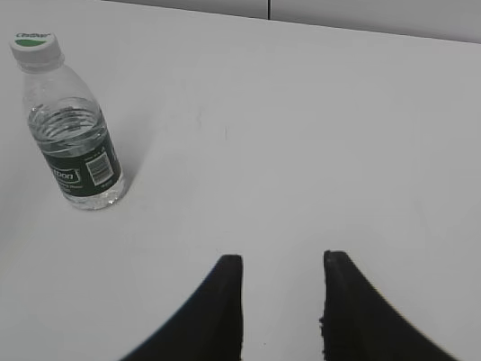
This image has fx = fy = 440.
Judging from the image, the bottle at pixel (76, 149) is about 16 cm long.
In this image, the depth of the bottle at pixel (76, 149) is roughly 37 cm.
